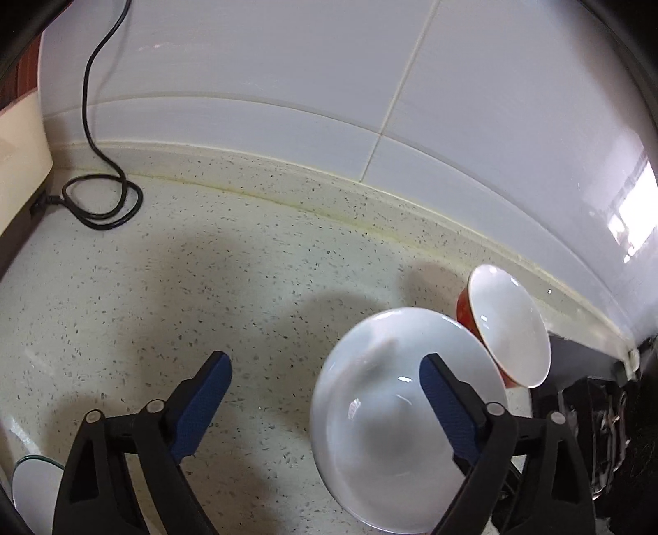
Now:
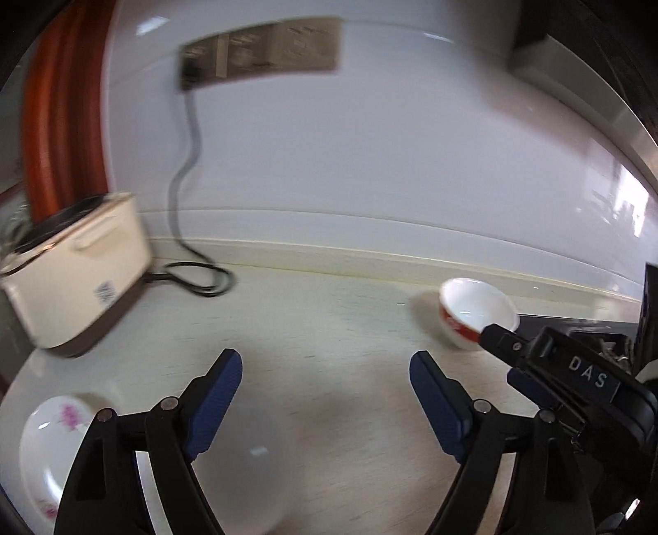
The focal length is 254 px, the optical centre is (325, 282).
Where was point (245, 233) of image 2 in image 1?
[170, 132]
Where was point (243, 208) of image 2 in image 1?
[172, 94]
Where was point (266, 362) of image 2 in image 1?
[155, 369]
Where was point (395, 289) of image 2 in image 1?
[383, 248]
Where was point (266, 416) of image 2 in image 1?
hidden
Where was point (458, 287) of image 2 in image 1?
[487, 281]
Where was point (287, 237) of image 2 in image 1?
[229, 140]
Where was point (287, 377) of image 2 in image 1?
hidden
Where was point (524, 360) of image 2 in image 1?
on the gripper
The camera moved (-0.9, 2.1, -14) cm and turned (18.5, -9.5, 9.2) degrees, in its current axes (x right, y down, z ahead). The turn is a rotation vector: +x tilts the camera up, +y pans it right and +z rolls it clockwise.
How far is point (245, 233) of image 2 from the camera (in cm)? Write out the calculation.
Same point in image 1: (170, 132)
Lens distortion: too large to triangulate
Depth by eye ≈ 38.5 cm
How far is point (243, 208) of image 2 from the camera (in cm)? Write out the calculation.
Same point in image 1: (172, 94)
Lens distortion: too large to triangulate
Depth by eye ≈ 36.3 cm
